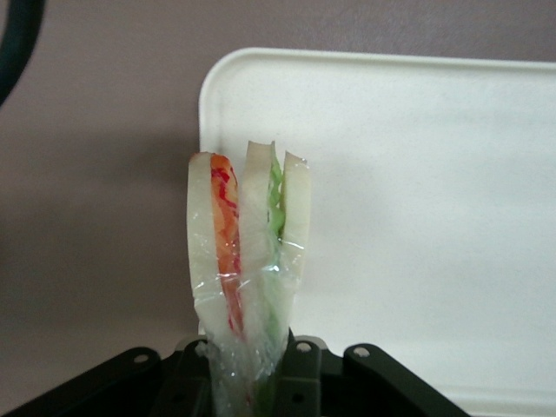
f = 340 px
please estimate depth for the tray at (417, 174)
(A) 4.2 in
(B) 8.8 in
(B)
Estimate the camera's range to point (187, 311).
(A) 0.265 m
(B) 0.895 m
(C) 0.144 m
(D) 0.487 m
(A)
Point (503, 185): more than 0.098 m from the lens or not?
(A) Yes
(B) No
(A)
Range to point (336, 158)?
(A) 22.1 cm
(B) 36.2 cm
(A)
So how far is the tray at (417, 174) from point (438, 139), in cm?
2.5 cm.
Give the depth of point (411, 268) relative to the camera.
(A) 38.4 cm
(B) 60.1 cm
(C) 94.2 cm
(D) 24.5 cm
(D)
